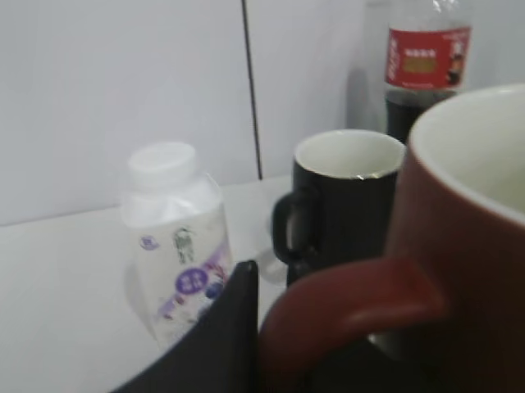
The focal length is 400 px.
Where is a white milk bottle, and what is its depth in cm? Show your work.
Location: (176, 230)
Opposite edges: (134, 252), (227, 228)
Size in pixels = √((227 − 134)² + (252 − 228)²) = 96 px
Actual size ≈ 5.3 cm
Distance from the camera = focal length × actual size ÷ size in pixels = 400 × 5.3 ÷ 96 = 22.1 cm
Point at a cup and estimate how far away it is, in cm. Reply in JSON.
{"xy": [467, 246], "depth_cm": 6.3}
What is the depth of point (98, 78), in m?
0.366
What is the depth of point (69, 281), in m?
0.320
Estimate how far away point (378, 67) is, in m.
0.424
